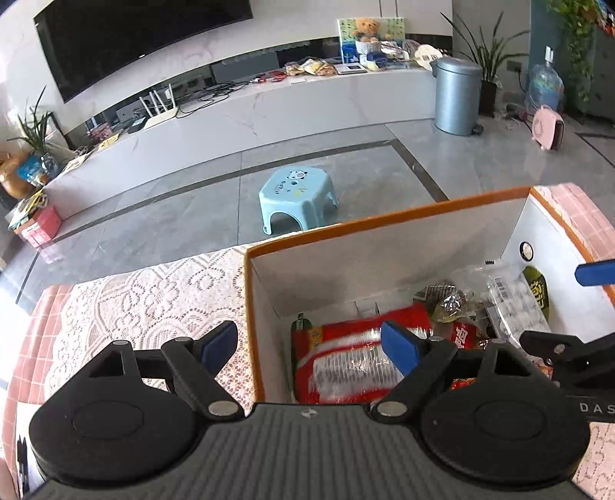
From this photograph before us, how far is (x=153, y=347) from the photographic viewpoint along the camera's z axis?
0.302m

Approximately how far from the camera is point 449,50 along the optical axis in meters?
1.295

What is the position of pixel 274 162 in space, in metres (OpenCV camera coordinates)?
(-0.162, -0.443, 1.301)

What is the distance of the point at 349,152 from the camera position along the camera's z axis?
1.263m

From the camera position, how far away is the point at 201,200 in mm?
1206

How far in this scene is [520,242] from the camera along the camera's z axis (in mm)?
261

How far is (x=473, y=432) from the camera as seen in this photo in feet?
0.153

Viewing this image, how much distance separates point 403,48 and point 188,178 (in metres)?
1.381

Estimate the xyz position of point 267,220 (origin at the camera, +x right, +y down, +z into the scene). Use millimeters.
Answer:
(-134, -118, 936)

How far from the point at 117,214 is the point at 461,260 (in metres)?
1.598

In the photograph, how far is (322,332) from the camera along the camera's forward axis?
0.800 feet

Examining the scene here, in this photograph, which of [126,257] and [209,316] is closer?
[209,316]

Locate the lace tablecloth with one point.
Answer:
(153, 300)

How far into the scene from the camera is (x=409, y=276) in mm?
288

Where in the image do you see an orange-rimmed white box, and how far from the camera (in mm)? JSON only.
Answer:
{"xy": [384, 227], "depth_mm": 229}

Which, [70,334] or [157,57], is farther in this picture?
[157,57]

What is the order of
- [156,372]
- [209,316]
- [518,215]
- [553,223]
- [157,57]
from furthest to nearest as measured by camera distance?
[157,57] → [209,316] → [518,215] → [553,223] → [156,372]

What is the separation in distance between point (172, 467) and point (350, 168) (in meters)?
1.225

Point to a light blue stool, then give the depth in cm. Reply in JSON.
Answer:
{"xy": [297, 200], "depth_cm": 84.7}

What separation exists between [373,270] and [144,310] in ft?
0.988

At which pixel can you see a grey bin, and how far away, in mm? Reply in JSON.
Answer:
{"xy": [457, 96], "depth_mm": 1117}
